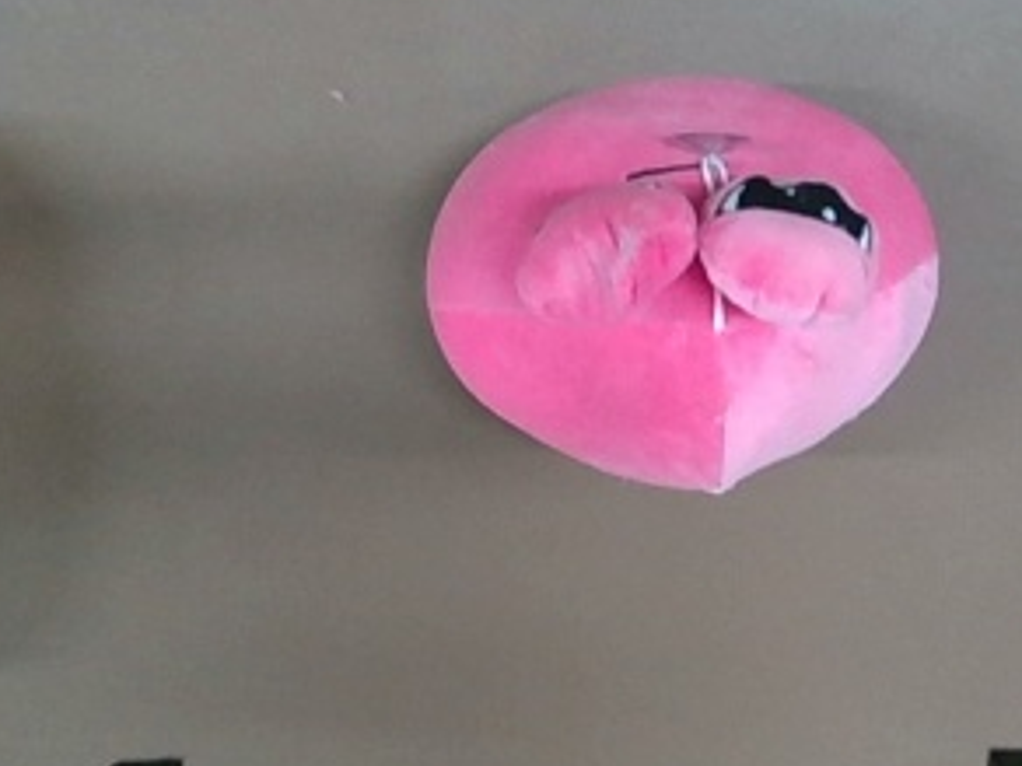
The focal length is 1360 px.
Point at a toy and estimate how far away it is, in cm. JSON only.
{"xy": [684, 271], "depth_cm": 40.1}
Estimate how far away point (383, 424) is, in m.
0.595
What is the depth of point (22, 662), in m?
0.622
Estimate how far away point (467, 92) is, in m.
0.567
